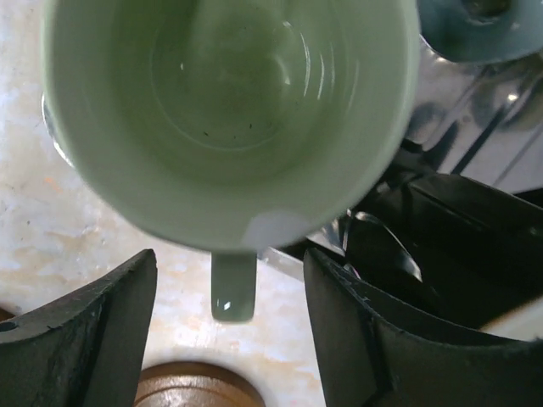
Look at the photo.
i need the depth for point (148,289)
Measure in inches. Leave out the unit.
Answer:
5.0
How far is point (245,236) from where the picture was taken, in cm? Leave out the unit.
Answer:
10.3
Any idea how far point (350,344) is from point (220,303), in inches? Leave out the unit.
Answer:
1.7
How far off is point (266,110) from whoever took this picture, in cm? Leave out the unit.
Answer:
17.1
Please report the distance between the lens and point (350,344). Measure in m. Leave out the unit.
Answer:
0.091
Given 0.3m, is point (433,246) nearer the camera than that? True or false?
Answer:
true
